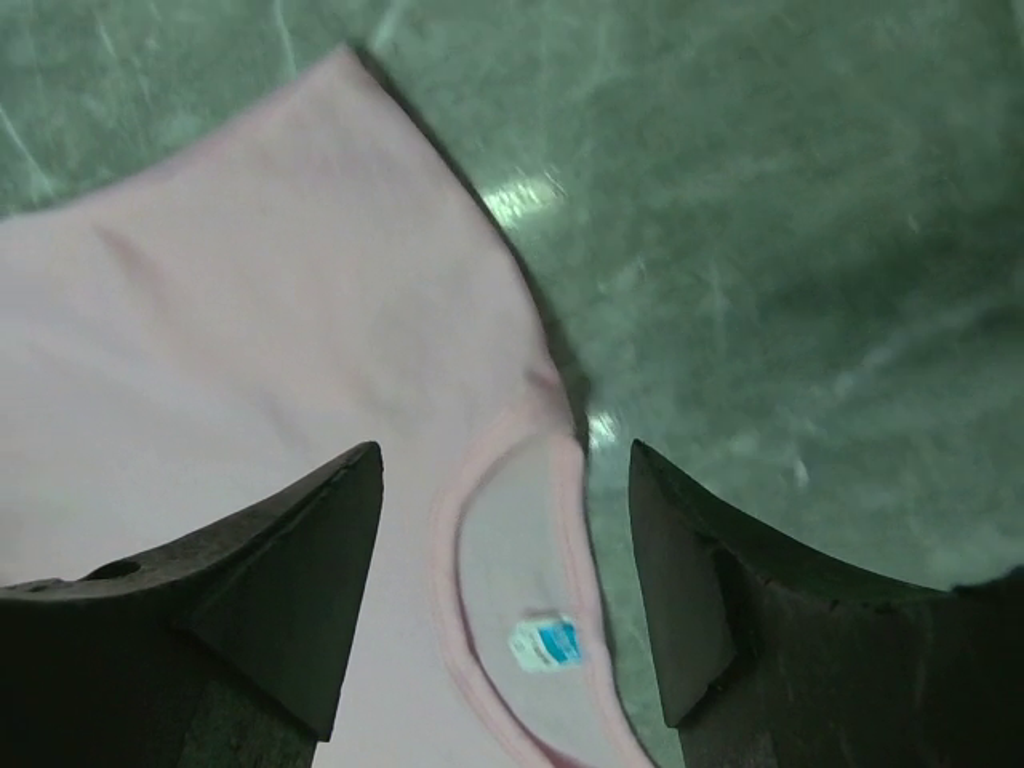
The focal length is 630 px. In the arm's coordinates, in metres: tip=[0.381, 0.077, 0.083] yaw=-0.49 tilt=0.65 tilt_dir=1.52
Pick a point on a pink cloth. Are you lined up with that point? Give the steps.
Pink cloth: pixel (293, 295)
Where the gripper would land if lowered vertically: (574, 378)
Offset right in the image ≈ -0.108 m
Offset up in the image ≈ 0.023 m
Image right, in the arm's axes = (cos(yaw), sin(yaw)) = (cos(-0.49), sin(-0.49)) = (0.882, -0.471)
Image up, in the arm's axes = (-sin(yaw), cos(yaw)) = (0.471, 0.882)
Move = offset right × image right + offset up × image up = -0.108 × (0.882, -0.471) + 0.023 × (0.471, 0.882) = (-0.084, 0.071) m
Target = tip + move = (0.381, 0.077) + (-0.084, 0.071) = (0.297, 0.148) m
Distance to move = √((-0.084)² + 0.071²) = 0.110 m
Lined up (within 0.02 m)? 0.110 ≥ 0.02, so no
